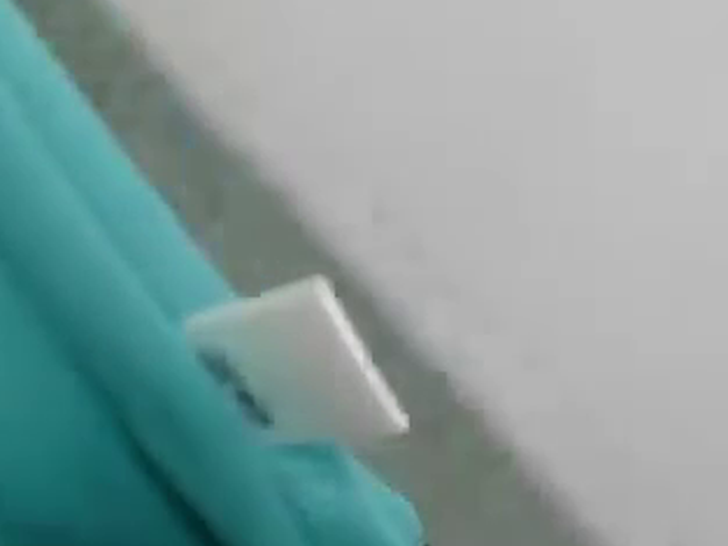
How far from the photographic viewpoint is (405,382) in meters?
0.588

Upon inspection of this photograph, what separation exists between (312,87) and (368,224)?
0.268 feet

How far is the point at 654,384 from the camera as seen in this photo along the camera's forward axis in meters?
0.601

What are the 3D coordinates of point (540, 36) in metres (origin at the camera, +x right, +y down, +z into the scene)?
(0.086, -0.114, 0.514)

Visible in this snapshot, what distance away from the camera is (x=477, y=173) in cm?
56.4

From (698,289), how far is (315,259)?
0.211m

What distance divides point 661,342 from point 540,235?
0.095m

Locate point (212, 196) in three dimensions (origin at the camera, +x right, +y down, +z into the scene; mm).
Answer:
(-75, -38, 545)

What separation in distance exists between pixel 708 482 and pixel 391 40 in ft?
1.058

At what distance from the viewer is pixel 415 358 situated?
1.991 ft

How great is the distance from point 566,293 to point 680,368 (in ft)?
0.263

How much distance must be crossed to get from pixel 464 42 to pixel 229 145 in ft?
0.445

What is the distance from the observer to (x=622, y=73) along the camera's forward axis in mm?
512

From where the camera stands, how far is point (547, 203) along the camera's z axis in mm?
562

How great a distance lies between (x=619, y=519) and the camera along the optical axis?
0.650 metres

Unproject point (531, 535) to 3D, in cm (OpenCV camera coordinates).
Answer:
(10.1, 15.9, 61.9)

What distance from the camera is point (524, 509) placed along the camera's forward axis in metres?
0.626

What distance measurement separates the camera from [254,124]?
576 millimetres
